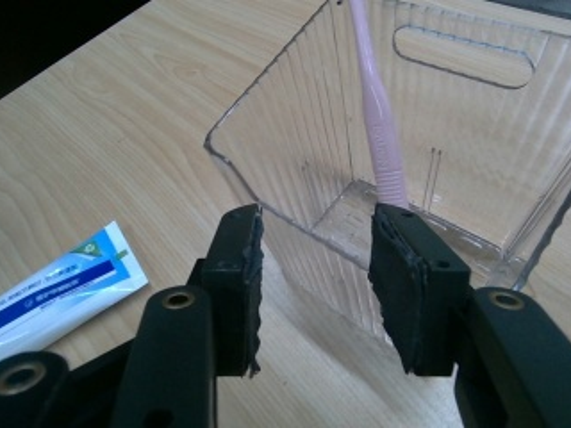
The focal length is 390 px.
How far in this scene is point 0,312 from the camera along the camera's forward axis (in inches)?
8.56

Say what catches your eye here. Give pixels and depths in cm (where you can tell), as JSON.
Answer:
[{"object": "clear bin", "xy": [457, 134]}, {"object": "pink toothbrush", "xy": [375, 107], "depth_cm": 16.1}]

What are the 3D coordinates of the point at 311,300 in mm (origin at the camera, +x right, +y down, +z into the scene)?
(14, 47, 211)

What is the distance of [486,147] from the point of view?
0.177 meters

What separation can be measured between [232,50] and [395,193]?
259 mm

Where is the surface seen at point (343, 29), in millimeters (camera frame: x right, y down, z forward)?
(25, -79, 165)

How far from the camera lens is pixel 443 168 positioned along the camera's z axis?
0.664 ft

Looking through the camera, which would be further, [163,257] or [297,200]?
[163,257]

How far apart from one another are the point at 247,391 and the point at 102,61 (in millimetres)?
367

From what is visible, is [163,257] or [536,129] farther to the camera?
[163,257]

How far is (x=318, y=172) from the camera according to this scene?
0.211 meters

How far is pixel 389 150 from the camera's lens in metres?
0.164

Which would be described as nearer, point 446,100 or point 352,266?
point 352,266

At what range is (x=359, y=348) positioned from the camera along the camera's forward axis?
0.630 ft

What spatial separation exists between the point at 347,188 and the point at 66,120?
0.901ft

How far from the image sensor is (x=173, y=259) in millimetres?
245

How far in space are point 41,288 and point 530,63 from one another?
0.874 feet

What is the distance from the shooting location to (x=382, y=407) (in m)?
0.176
